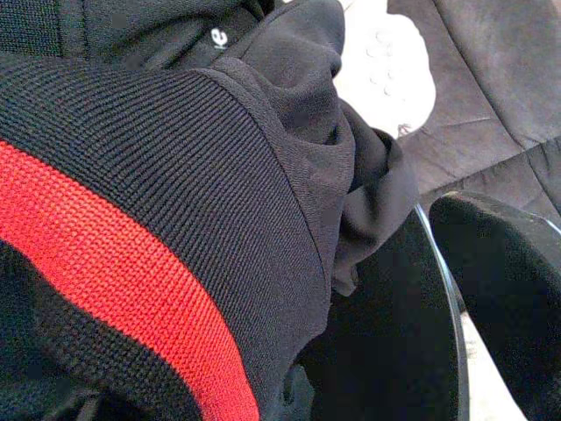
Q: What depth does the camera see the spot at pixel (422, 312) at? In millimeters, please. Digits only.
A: 274
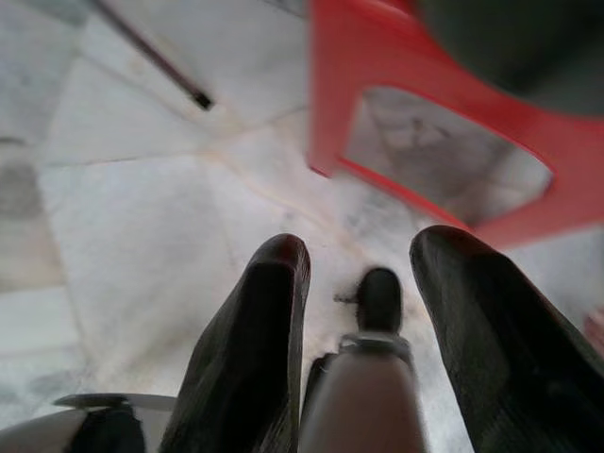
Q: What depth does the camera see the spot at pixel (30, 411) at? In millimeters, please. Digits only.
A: 714
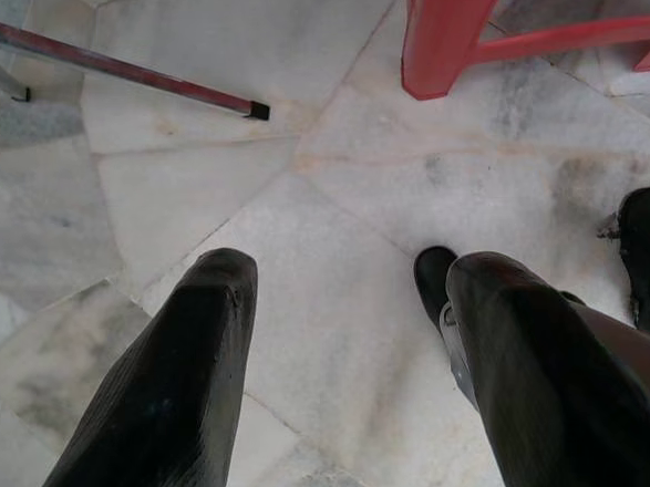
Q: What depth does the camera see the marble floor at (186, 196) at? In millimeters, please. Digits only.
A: 688
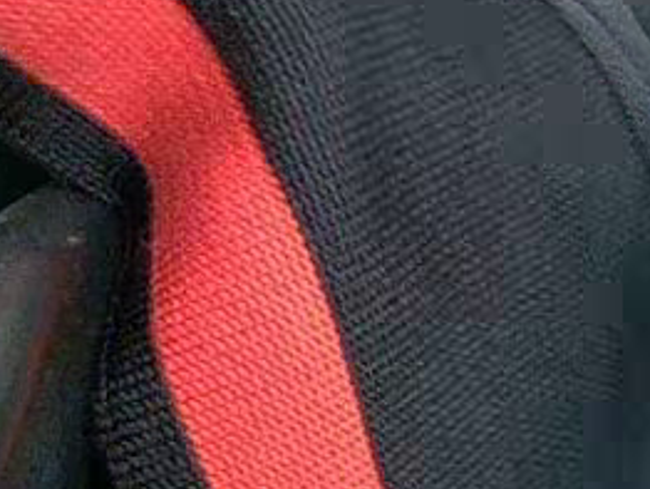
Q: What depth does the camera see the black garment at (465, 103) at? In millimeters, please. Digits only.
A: 95
